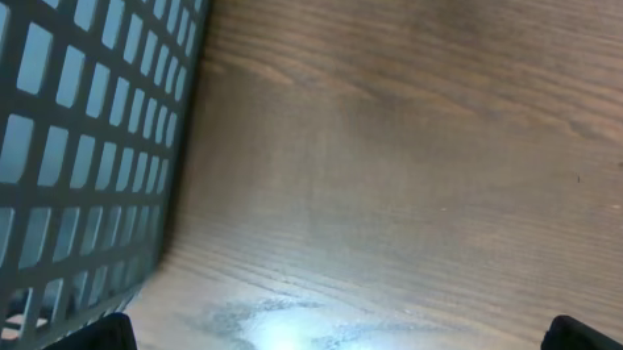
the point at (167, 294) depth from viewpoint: 14.9 in
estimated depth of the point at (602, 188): 13.6 in
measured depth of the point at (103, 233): 9.9 in
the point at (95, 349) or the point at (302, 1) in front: the point at (95, 349)
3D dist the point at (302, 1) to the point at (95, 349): 14.1 in
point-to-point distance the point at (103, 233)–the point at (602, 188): 14.9 in
